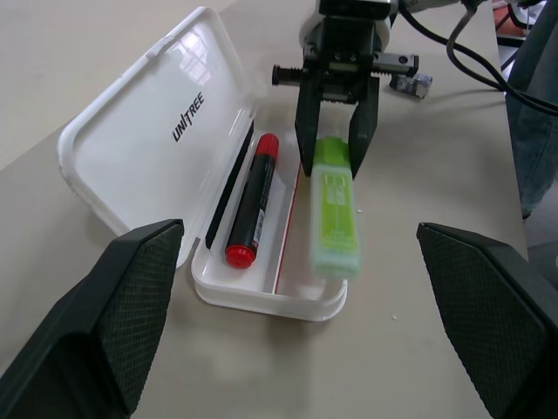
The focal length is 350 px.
Order the spot at pixel (262, 210) and the spot at pixel (466, 67) by distance to the camera: which is closest?
[A] the spot at pixel (262, 210)
[B] the spot at pixel (466, 67)
Answer:
[A]
Let me know whether the spot at pixel (295, 352) is farther from the camera than 40 centimeters.
[A] Yes
[B] No
Answer:
[B]
Please give distance of the spot at pixel (356, 323) from the spot at pixel (71, 295).
[A] 7.4 centimeters
[B] 30.8 centimeters
[C] 15.1 centimeters
Answer:
[C]
Pick the farther one: the spot at pixel (199, 314) or the spot at pixel (471, 343).
[A] the spot at pixel (471, 343)
[B] the spot at pixel (199, 314)
Answer:
[B]
Tell me the depth offset from the spot at pixel (71, 295) to the spot at pixel (356, 323).
[A] 3.3 centimeters
[B] 6.3 centimeters
[C] 12.1 centimeters
Answer:
[C]
